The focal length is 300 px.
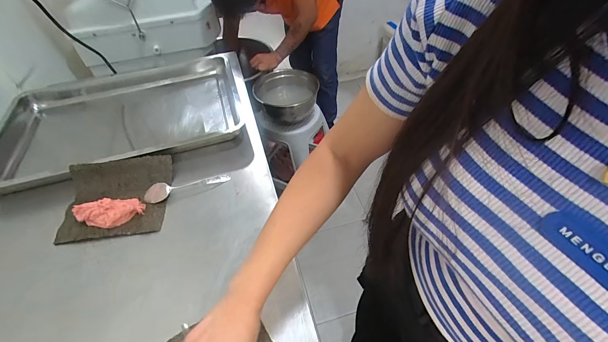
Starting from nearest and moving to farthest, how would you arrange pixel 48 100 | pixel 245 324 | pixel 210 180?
pixel 245 324 → pixel 210 180 → pixel 48 100

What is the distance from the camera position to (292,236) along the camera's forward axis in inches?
14.29

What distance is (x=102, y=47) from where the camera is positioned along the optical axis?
3.587ft

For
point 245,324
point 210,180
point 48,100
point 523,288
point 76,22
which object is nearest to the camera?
point 523,288

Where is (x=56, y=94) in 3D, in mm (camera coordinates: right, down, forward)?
(-717, -222, 882)

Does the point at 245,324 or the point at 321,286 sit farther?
the point at 321,286

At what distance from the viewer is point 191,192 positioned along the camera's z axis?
630 millimetres

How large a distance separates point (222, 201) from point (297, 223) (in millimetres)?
295

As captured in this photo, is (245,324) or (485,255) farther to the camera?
(245,324)

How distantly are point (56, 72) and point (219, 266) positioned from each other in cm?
106.5

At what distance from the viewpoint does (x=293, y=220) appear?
14.25 inches

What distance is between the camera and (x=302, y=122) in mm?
1307

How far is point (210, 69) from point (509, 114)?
924 mm

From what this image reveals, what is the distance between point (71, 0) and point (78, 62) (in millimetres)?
203

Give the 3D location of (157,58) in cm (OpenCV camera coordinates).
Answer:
(-57.4, -44.2, 118.9)

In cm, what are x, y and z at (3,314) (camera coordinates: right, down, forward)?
(-46.4, 22.2, 47.0)

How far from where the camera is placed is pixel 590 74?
141 millimetres

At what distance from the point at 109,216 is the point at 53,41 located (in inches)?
33.76

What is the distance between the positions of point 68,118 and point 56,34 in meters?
0.342

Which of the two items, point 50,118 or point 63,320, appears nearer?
point 63,320

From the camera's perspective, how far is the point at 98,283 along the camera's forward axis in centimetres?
50.5

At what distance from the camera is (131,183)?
0.655 meters

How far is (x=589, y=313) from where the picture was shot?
0.444 feet
